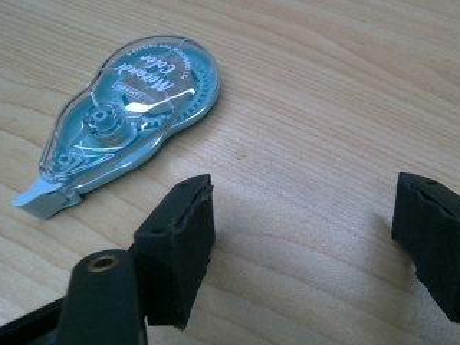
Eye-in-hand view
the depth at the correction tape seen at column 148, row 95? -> Roughly 12.5 centimetres.
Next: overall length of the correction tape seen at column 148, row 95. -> Roughly 8.0 centimetres.
